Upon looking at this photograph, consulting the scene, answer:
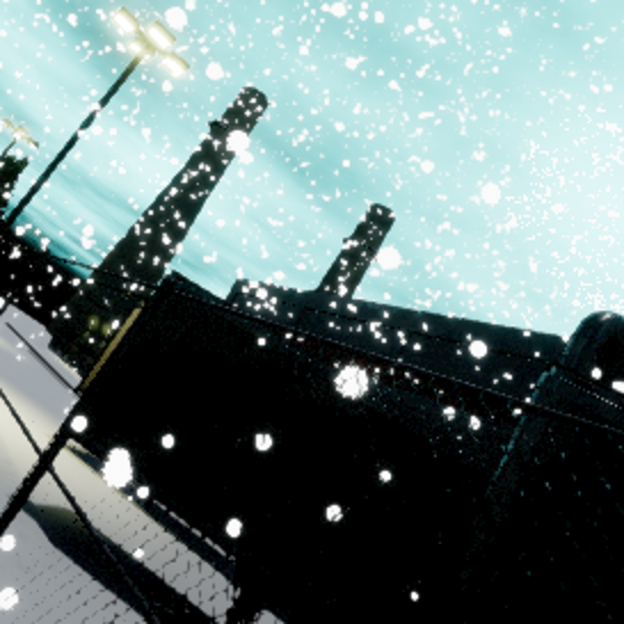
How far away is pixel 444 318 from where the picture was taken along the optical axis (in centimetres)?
3073

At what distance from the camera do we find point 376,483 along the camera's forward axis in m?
10.5

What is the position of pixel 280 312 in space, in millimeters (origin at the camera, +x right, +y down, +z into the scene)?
(-1945, -309, 42026)

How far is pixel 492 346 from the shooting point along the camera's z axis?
2788 centimetres

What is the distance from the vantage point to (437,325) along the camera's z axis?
3081cm

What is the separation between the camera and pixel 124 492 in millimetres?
19121

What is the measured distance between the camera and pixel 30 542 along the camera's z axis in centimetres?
969

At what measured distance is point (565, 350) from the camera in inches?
922

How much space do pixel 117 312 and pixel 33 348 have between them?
44.5 feet

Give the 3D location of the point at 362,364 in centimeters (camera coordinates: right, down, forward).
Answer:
(211, 204, 3358)

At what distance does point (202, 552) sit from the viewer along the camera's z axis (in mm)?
18423

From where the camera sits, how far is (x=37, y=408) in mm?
23594

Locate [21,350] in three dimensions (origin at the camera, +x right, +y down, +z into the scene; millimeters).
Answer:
(-17758, 2080, 44457)
